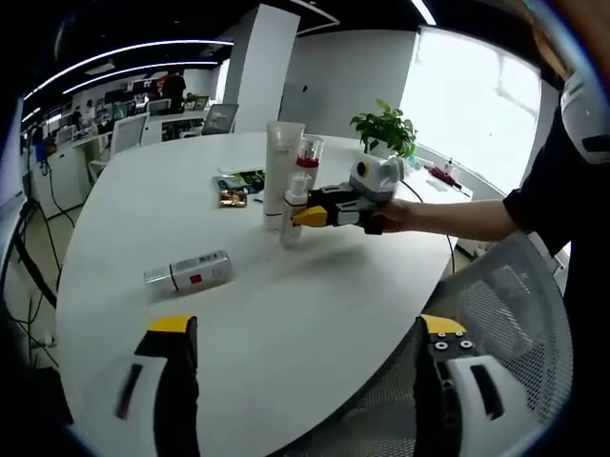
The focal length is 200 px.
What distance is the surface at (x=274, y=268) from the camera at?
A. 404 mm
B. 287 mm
B
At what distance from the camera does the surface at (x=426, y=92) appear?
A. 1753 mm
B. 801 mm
A
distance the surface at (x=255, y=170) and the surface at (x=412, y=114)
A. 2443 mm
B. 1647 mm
A
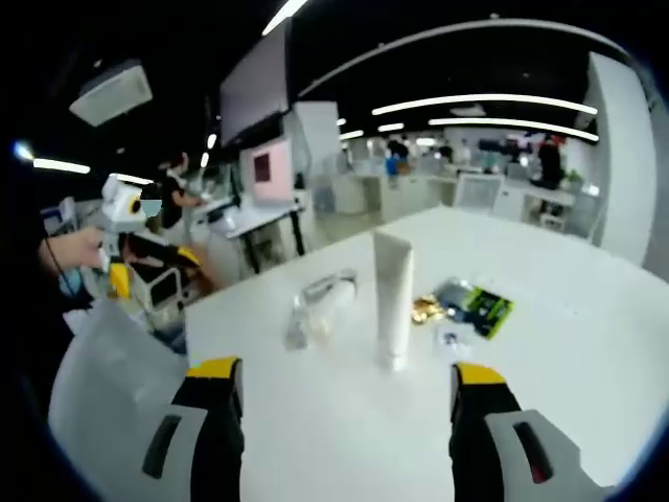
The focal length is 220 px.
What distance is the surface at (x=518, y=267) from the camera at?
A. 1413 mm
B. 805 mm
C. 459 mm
C
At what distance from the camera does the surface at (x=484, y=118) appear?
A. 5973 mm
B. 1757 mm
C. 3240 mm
C
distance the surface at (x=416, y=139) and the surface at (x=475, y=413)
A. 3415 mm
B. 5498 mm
B
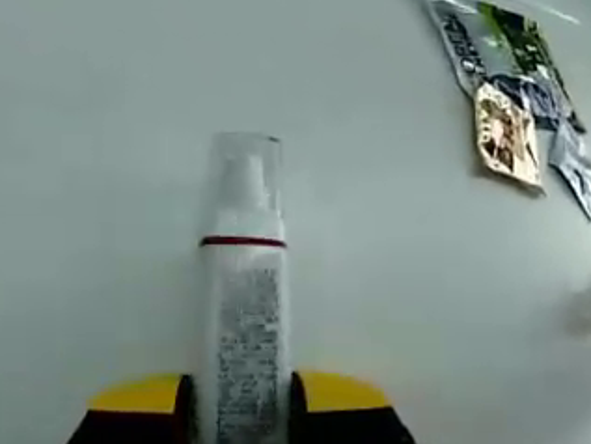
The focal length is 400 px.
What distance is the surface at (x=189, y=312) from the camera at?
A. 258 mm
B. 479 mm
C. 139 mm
C
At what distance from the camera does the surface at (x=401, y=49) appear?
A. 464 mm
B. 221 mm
B
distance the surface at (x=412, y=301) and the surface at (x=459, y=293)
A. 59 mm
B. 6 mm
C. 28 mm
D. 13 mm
C
